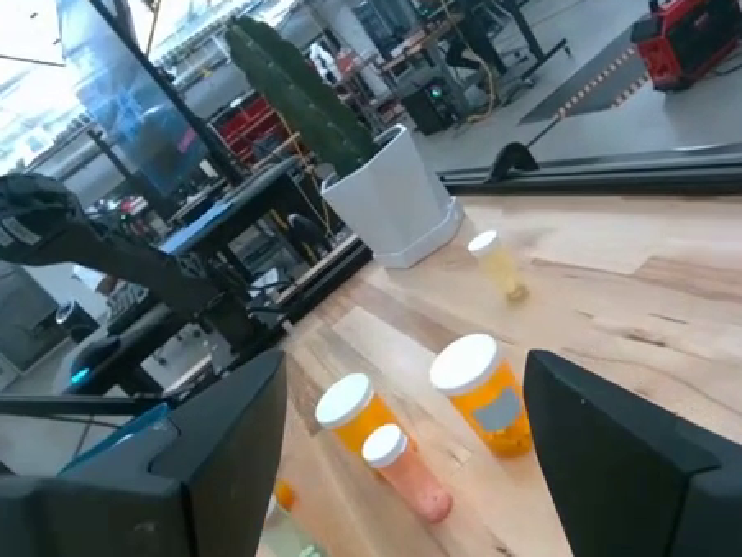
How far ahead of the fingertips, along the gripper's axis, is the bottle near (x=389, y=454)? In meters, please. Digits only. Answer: 0.147
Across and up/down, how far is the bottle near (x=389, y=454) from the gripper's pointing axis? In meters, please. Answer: 0.011 right, 0.143 down
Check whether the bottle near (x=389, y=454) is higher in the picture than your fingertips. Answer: no
